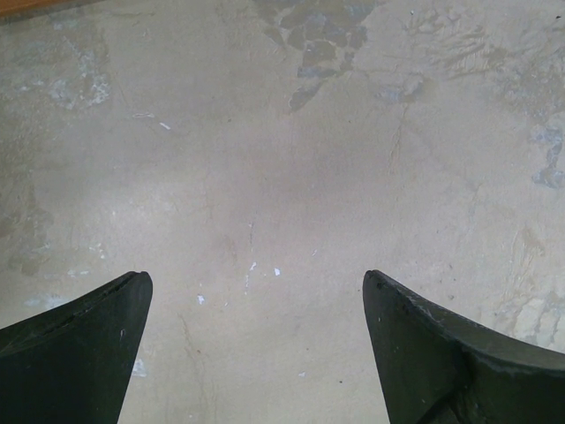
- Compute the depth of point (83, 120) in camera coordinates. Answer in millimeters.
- Point (83, 120) is at a depth of 306 millimeters.
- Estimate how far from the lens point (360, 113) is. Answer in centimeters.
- The camera is separated from point (360, 113) by 33.2 centimeters.
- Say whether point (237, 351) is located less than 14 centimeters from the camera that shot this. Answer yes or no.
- no
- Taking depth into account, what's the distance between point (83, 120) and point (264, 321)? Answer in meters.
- The segment joining point (83, 120) and point (264, 321) has a length of 0.230 meters.
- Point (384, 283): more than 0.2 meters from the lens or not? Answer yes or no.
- no
